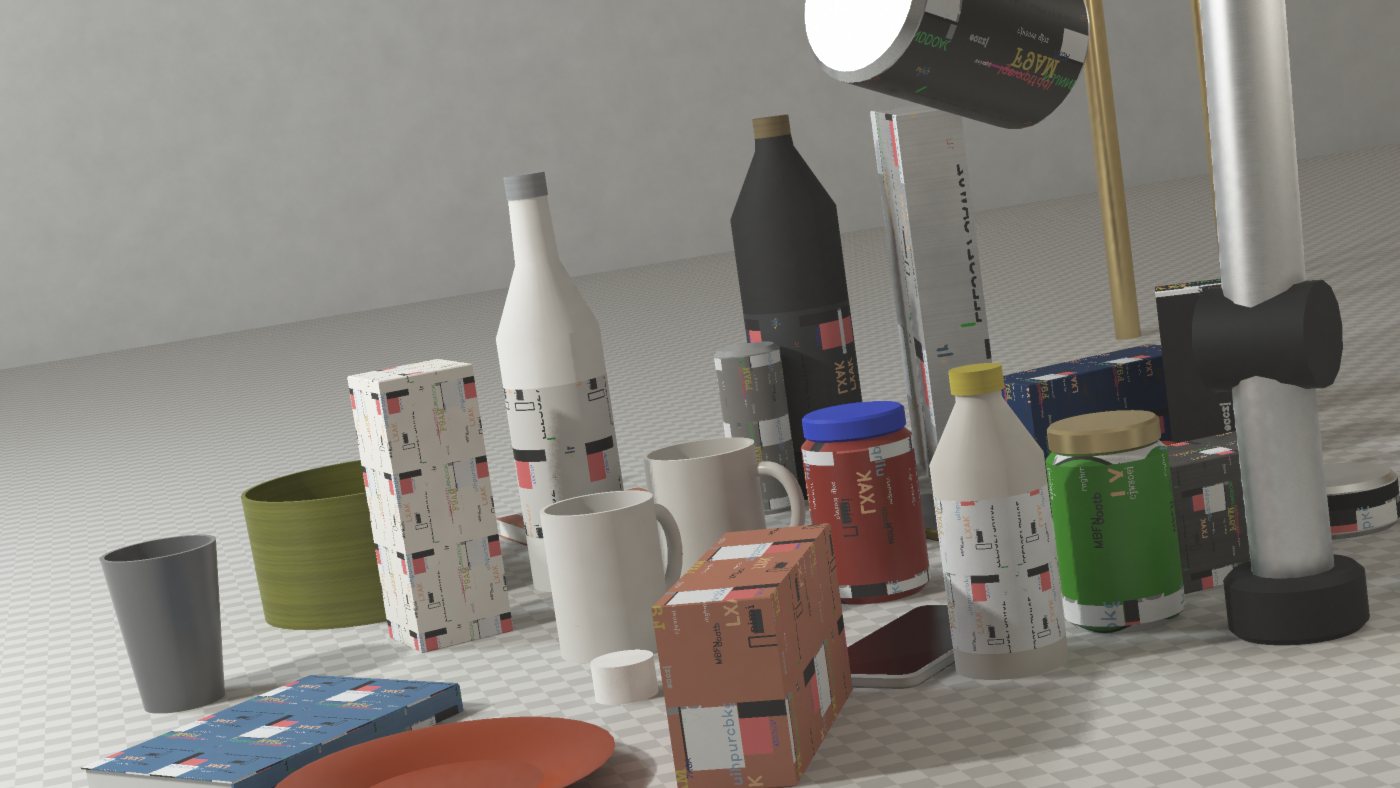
deeper object, the can near (758, 410) vs the box near (753, 658)	the can
the jar near (1114, 522) distance from lens	1.4 m
the point at (227, 690) distance from viewpoint	1.6 m
